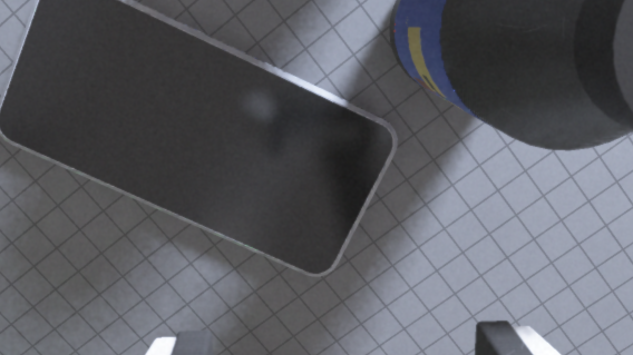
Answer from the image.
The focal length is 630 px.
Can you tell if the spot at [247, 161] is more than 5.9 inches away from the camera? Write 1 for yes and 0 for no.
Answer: 1
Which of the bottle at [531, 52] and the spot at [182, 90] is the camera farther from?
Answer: the spot at [182, 90]
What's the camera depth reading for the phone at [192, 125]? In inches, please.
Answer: roughly 9.4 inches
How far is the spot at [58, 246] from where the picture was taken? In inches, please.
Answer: roughly 10.1 inches
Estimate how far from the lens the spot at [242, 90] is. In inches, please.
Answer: roughly 9.2 inches
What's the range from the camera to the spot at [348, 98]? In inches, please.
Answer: roughly 9.6 inches
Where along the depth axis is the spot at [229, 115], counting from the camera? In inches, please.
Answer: roughly 9.3 inches
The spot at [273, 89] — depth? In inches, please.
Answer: roughly 9.2 inches
